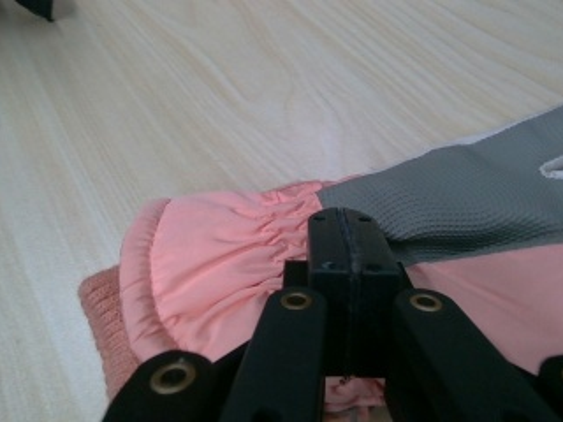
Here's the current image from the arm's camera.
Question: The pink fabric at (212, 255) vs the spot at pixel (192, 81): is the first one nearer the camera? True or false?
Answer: true

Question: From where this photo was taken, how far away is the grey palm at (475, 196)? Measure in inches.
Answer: 5.2 inches

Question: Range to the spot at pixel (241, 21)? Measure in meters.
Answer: 0.222 meters

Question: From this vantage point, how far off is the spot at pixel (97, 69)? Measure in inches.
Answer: 8.6 inches

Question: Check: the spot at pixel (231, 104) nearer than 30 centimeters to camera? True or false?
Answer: true

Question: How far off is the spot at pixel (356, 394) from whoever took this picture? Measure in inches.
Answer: 3.4 inches

